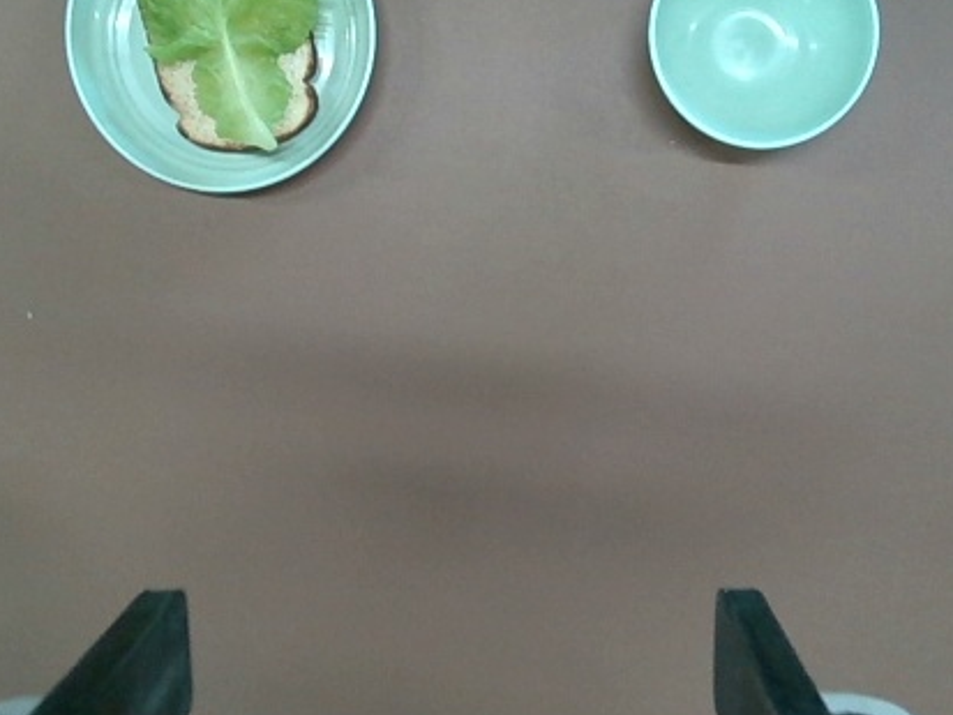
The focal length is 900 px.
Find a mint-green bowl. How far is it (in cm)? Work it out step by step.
Location: (762, 28)
Edge pixels: (649, 33), (878, 33)
Size in pixels = 878 - 649 = 229 px
Actual size ≈ 13.4 cm
Depth = focal length * actual size / size in pixels = 900 * 13.4 / 229 = 52.7 cm
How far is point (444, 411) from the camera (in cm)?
60.0
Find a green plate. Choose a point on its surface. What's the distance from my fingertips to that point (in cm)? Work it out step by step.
Where the fingertips would meet: at (454, 608), depth ≈ 16.4 cm
Green plate: at (111, 65), depth ≈ 58.2 cm
Ahead = object depth - fingertip depth = 58.2 - 16.4 = 41.8 cm
Right of the fingertips ≈ -25.0 cm
Down from the fingertips ≈ -19.6 cm
Total distance = sqrt(ahead^2 + right^2 + down^2) = sqrt(41.8^2 + (-25.0)^2 + (-19.6)^2) = 52.5 cm
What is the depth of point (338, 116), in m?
0.575
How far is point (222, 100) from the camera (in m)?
0.551
